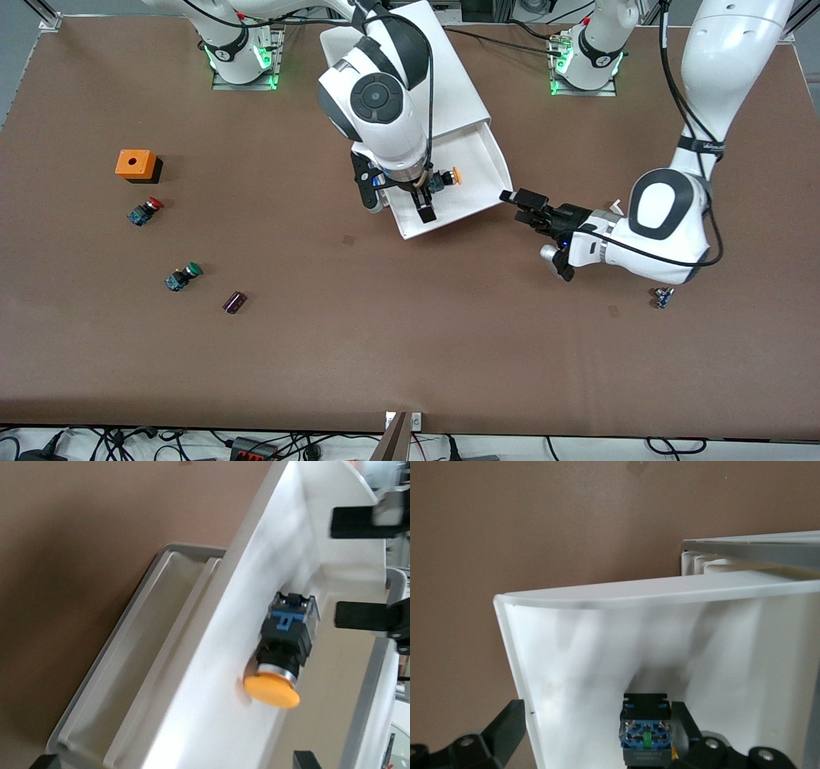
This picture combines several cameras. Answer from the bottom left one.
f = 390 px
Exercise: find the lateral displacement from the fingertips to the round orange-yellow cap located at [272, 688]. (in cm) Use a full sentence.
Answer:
The left/right displacement of the round orange-yellow cap located at [272, 688] relative to the tool tip is 5.7 cm right.
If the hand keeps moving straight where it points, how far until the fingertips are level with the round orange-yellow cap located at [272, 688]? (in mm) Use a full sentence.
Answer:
The forward offset of the round orange-yellow cap located at [272, 688] from the gripper's fingertips along the approach axis is 102 mm.
